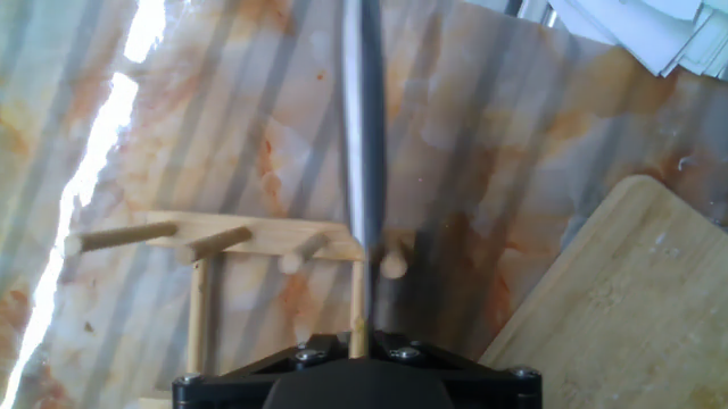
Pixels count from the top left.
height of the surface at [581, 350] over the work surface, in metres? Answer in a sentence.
It's 0.017 m up.
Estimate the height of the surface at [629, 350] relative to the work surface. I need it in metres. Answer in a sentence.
Its height is 0.017 m.
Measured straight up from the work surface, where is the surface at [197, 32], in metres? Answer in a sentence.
Its height is 0.000 m.
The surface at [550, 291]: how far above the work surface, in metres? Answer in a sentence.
It's 0.017 m up.
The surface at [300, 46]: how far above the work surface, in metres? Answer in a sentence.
It's 0.000 m up.
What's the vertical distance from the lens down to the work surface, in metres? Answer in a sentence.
The camera is at 0.308 m.
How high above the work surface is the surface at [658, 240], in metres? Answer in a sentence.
Its height is 0.017 m.
